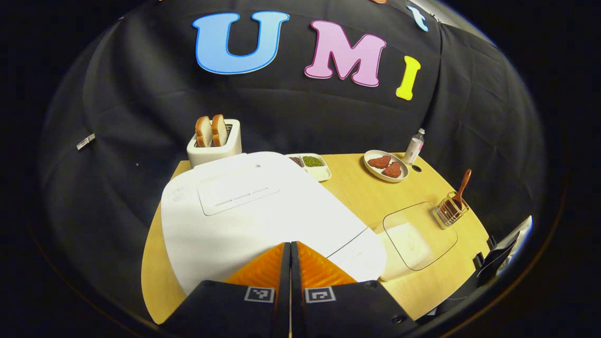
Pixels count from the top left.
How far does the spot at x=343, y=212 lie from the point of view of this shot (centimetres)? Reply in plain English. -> The distance from the camera to the spot at x=343, y=212 is 18.5 cm.
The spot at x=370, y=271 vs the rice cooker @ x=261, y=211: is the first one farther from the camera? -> Nope.
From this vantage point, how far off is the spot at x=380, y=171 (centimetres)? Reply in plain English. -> The spot at x=380, y=171 has a depth from the camera of 59.4 cm.
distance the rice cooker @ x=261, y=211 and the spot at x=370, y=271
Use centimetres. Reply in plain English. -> The direct distance between the rice cooker @ x=261, y=211 and the spot at x=370, y=271 works out to 13.6 cm.
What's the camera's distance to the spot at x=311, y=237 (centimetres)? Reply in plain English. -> The camera is separated from the spot at x=311, y=237 by 15.5 cm.
